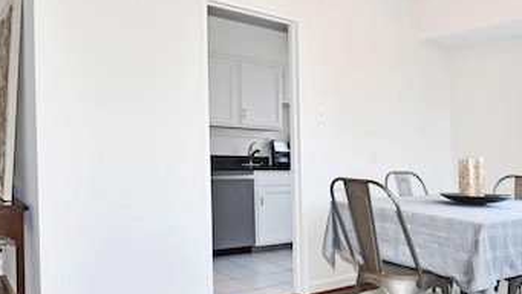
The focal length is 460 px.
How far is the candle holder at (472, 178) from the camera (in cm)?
283.4
